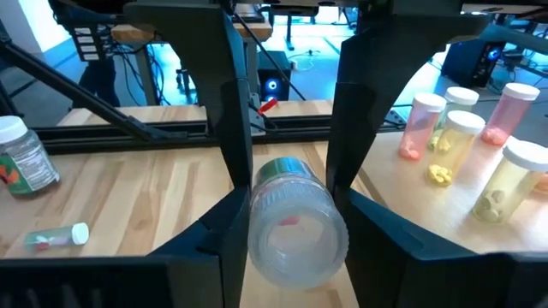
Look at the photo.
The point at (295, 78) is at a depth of 295.0 centimeters.
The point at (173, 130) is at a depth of 55.2 centimeters.
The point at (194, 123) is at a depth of 56.7 centimeters.
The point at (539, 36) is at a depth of 247.5 centimeters.
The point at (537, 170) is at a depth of 17.3 centimeters.
